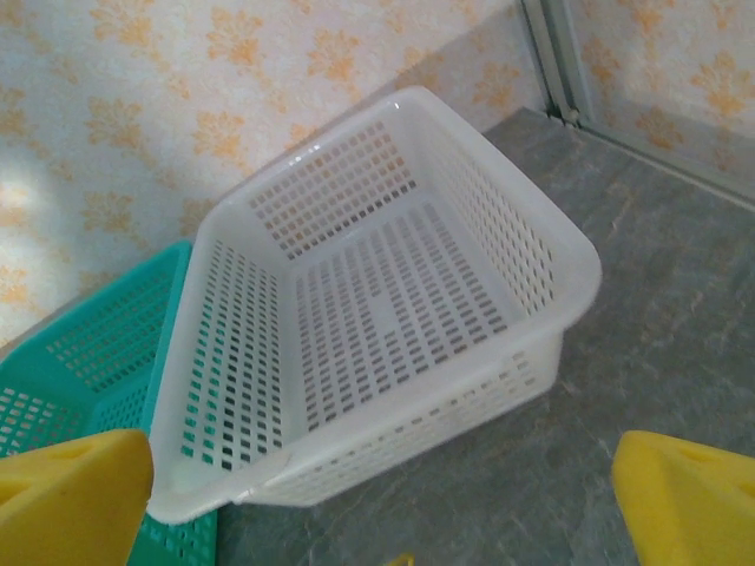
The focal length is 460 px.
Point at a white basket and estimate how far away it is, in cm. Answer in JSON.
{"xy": [386, 288], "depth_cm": 42.1}
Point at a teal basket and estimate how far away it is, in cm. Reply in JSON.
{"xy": [83, 377], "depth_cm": 51.9}
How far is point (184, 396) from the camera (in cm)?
29.7
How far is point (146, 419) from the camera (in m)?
0.29
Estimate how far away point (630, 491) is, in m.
0.09
